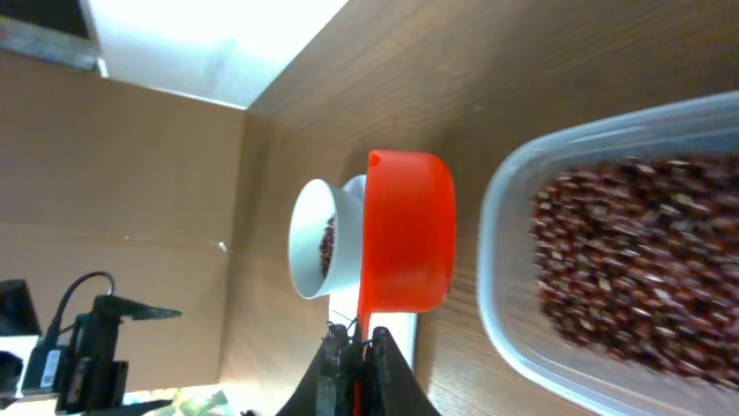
The camera sees point (631, 235) at a depth of 16.3 centimetres.
Depth-wise, of point (163, 354) and point (643, 135), the nearer is point (643, 135).
The depth of point (142, 251) is 101.4 centimetres.
As far as I can tell, point (394, 37) is 45.4 centimetres from the camera.
Point (595, 392) is at a depth of 15.1 centimetres.
The estimated depth of point (418, 374) from the camera is 34.5 centimetres.
Straight-line distance, point (643, 135) to point (163, 354): 119.8 centimetres.
